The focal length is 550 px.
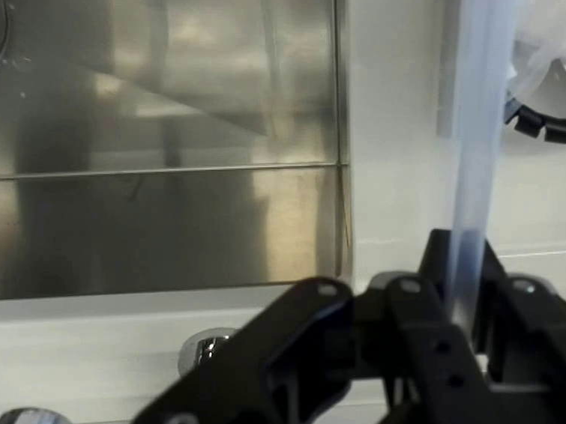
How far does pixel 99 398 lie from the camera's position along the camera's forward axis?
13.91 inches

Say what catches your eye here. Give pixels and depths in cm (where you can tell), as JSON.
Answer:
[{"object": "clear plastic container", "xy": [485, 79]}, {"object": "stainless-steel sink", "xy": [201, 123], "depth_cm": 43.3}]

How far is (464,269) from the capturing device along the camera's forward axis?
0.437ft

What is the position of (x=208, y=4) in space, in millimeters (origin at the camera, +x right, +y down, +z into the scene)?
(-50, -144, 387)

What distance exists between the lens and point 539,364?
97mm

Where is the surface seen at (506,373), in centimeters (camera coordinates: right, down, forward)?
(5.0, 3.7, 12.0)

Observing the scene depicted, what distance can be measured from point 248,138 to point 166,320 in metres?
0.173

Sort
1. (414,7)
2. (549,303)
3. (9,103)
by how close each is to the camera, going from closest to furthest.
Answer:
(549,303) < (414,7) < (9,103)

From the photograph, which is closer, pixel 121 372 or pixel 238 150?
pixel 121 372

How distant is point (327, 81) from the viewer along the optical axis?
0.410 meters

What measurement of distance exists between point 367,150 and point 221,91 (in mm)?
193

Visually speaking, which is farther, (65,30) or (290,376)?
(65,30)

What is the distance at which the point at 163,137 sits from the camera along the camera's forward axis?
44.1 centimetres

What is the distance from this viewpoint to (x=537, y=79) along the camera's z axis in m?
0.222

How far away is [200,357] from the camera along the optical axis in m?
0.322

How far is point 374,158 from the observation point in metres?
0.259

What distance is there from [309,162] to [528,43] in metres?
0.245

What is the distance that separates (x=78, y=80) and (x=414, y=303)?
0.372 meters
